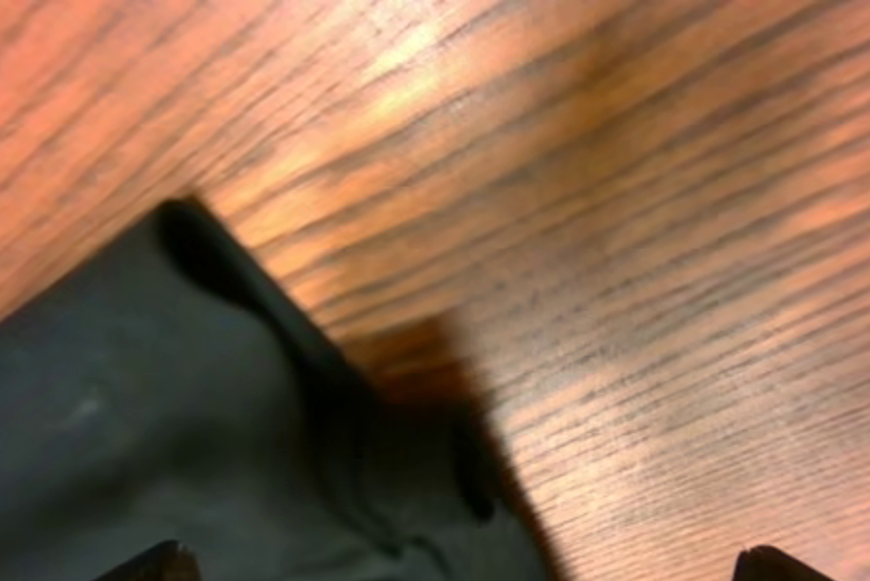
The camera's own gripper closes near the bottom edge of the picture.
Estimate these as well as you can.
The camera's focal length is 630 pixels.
the black cloth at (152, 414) lateral side relative to the gripper: left
TCP advance needed to reach the black cloth (cm): 7.2
